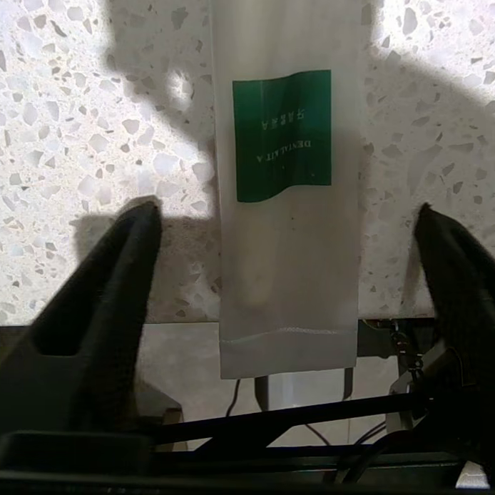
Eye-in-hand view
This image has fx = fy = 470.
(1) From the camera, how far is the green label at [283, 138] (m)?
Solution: 0.119 meters
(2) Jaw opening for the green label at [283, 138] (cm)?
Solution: 2.4 centimeters
